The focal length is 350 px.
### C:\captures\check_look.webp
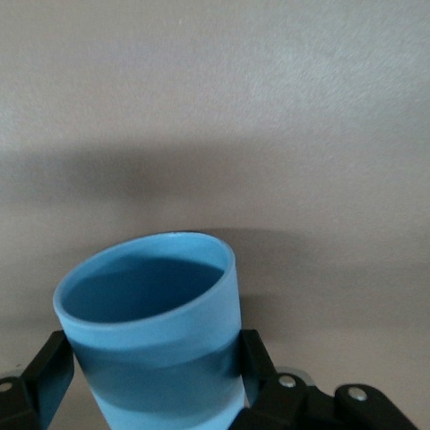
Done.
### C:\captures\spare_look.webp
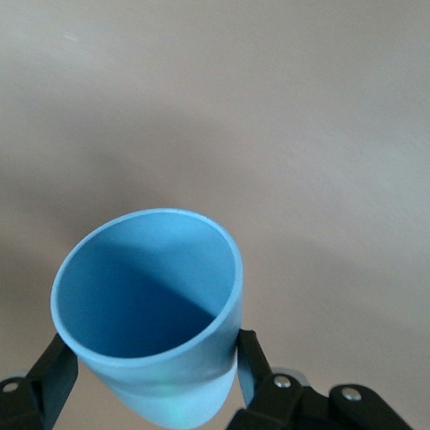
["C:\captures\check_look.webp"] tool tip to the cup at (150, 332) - 5.2 centimeters
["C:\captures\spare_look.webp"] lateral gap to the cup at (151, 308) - left: 0.4 centimeters
